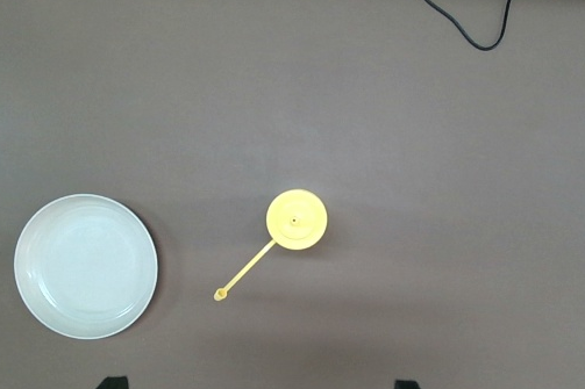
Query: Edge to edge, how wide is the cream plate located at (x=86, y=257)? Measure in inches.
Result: ~7.8 in
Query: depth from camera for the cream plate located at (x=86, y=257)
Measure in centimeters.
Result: ~62.6 cm
